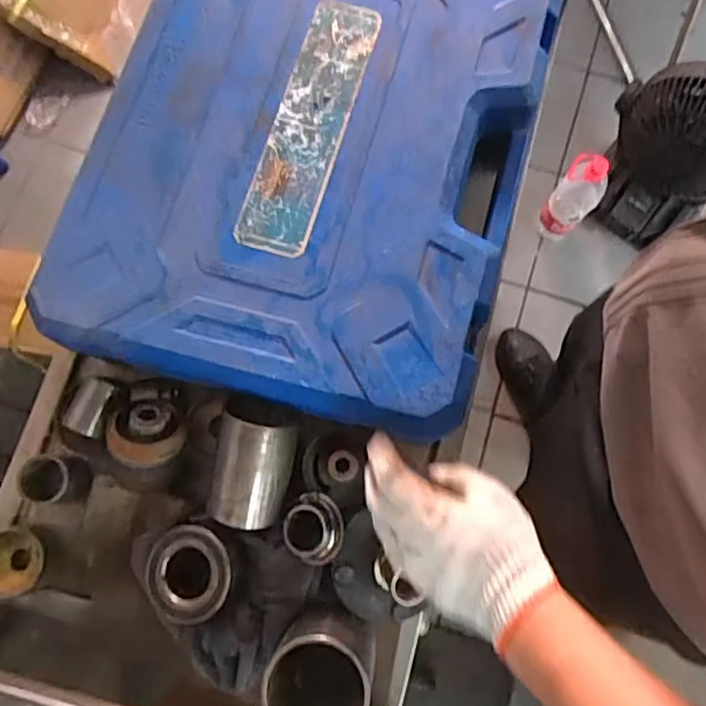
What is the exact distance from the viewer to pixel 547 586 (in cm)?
40.4

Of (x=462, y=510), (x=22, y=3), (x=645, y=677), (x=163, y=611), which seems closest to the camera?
(x=645, y=677)

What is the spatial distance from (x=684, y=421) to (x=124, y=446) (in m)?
0.480

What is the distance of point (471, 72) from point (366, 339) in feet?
0.961

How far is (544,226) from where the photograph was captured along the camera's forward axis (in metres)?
1.400

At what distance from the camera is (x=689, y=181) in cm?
123.7

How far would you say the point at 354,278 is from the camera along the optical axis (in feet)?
1.833

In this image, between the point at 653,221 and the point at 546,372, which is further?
the point at 653,221

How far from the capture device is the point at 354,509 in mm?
586

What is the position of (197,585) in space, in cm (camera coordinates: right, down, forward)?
(-13.8, 20.6, 57.8)

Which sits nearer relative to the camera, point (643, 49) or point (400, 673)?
point (400, 673)

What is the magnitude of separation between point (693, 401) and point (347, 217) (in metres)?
0.351

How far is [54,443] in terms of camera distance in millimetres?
688

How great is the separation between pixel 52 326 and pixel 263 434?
0.703 ft

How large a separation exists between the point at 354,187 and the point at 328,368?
0.174 meters

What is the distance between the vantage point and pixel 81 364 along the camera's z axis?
692 mm

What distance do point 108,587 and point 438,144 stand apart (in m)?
0.549

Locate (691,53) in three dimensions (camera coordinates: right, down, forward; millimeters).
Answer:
(961, -849, 1680)

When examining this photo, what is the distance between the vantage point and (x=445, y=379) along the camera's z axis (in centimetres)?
52.3

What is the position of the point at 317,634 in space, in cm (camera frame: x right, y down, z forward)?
(-2.8, 22.9, 52.5)

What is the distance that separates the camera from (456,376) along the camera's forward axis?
0.523 metres

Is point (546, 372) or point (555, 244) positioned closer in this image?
point (546, 372)

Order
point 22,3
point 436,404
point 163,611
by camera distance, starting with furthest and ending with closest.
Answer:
point 22,3 > point 163,611 > point 436,404
